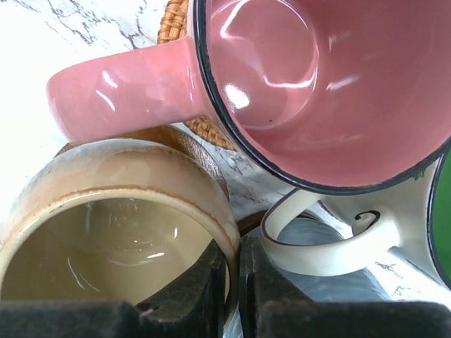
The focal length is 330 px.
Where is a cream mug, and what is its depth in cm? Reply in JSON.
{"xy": [120, 214], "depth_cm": 16.7}
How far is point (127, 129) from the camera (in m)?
0.086
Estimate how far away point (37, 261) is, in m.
0.134
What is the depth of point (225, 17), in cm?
18.2
